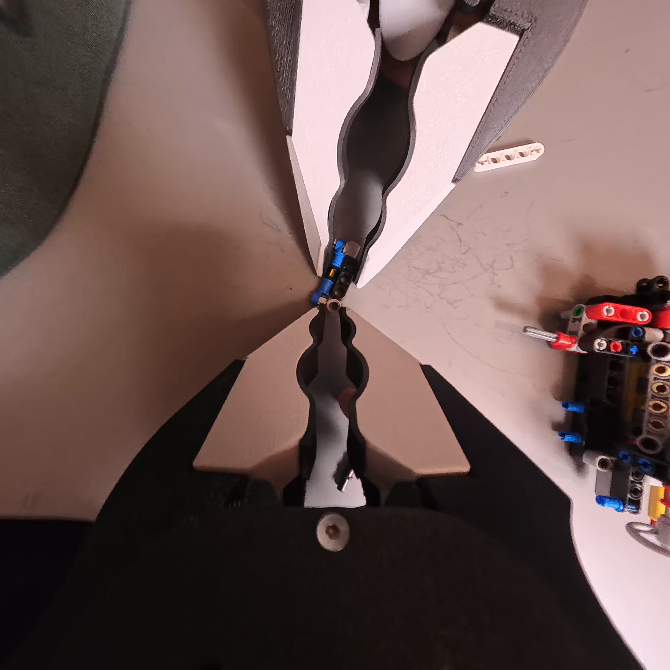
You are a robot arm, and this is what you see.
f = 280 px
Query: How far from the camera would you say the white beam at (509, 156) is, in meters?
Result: Around 0.160 m.
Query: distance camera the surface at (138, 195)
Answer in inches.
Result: Its depth is about 6.3 in.
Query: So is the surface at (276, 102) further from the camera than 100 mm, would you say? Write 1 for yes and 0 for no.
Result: 1
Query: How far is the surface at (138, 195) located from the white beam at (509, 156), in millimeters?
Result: About 212 mm apart.
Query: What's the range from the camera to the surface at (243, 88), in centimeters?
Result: It's about 16.2 cm away.
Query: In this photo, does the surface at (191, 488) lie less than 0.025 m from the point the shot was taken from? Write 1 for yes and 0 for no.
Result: 0
